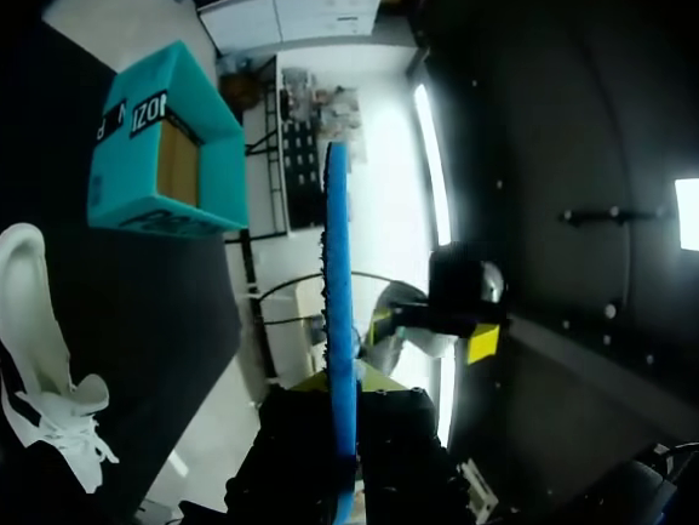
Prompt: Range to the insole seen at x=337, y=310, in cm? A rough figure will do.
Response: Approximately 6 centimetres.

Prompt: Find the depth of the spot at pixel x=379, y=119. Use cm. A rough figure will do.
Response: Approximately 301 centimetres.

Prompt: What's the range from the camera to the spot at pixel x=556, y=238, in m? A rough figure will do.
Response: Approximately 1.89 metres.

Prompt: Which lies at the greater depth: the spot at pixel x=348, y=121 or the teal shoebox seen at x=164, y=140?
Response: The spot at pixel x=348, y=121.

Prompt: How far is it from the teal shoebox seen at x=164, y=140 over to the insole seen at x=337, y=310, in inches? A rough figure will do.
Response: Approximately 25 inches.

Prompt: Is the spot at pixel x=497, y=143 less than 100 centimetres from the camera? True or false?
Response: False.

